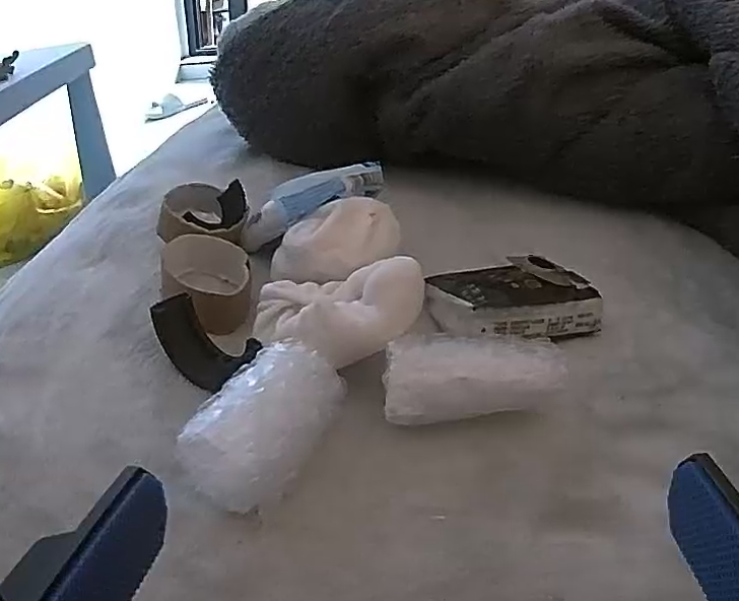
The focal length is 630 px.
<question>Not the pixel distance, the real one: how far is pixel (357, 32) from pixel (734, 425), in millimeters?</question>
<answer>320</answer>
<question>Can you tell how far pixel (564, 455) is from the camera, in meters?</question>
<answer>0.22</answer>
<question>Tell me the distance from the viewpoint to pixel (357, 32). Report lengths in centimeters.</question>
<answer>38</answer>
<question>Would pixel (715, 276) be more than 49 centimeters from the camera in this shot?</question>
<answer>Nope</answer>
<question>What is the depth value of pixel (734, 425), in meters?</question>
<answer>0.23</answer>
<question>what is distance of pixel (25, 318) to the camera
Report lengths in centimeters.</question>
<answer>29</answer>
